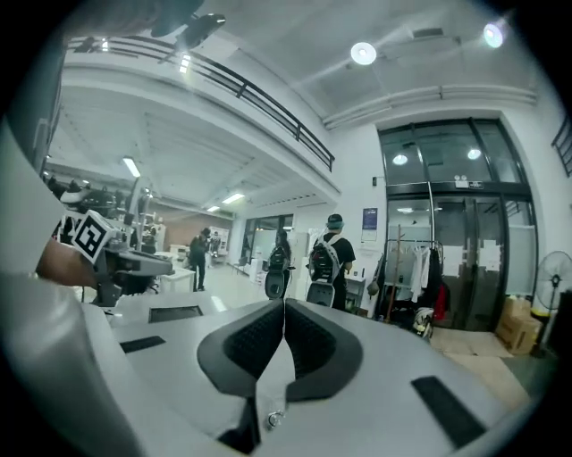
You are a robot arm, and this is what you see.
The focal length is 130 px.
The distance from the camera to the spot at pixel 260,161 is 2.04 m.
In this photo, of the spot at pixel 280,120 and the spot at pixel 355,228, the one closer to the camera is the spot at pixel 280,120.
The distance from the camera to the spot at pixel 222,174 is 2.88 m.
In camera coordinates, the spot at pixel 298,174 has a depth of 2.13 m.
The spot at pixel 373,205 has a depth from the camera of 2.51 m.
